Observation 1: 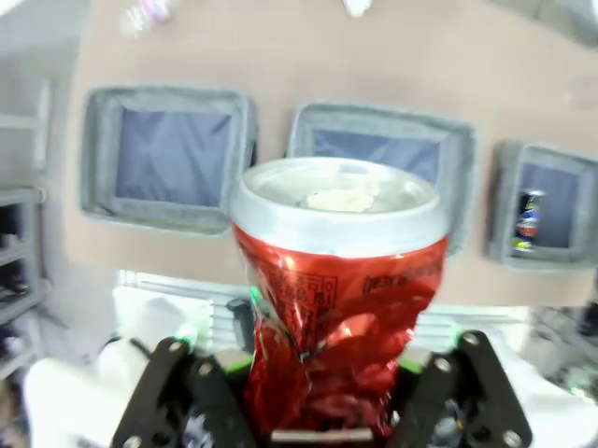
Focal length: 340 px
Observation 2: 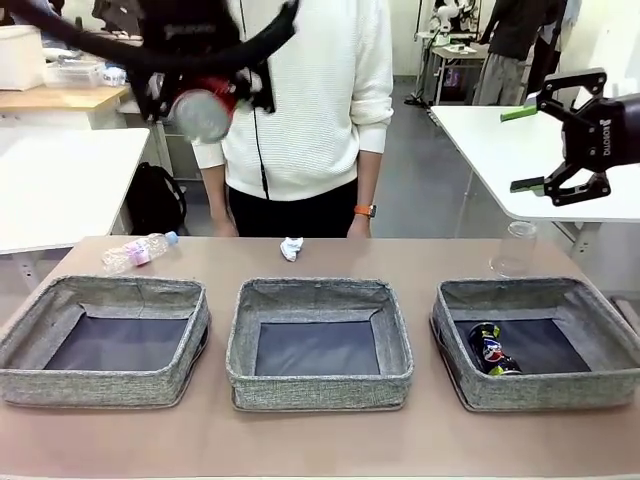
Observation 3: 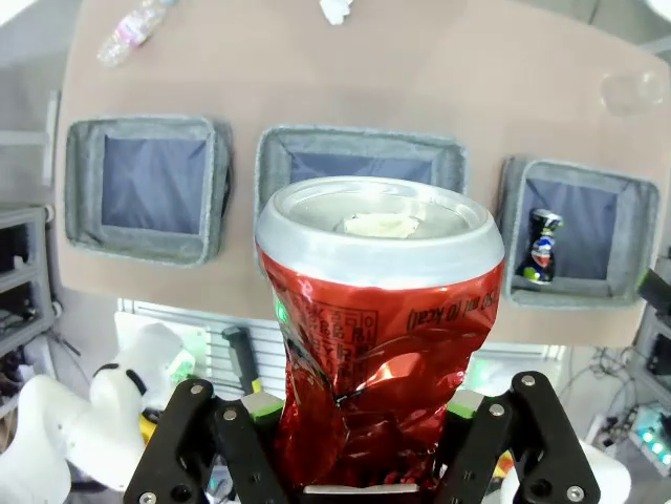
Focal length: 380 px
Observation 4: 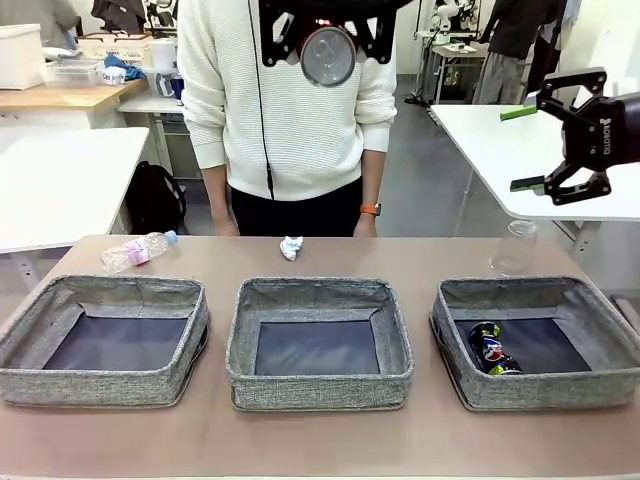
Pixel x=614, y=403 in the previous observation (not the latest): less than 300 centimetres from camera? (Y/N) Y.
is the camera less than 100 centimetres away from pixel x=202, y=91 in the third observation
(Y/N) Y.
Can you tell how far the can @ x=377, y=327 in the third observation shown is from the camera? 7.9 centimetres.
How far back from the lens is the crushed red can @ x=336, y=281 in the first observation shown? 7.8 centimetres.
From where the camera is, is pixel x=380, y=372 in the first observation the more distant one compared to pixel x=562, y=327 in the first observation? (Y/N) N.
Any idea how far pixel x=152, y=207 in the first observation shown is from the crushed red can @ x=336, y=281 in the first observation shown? 55.4 centimetres.
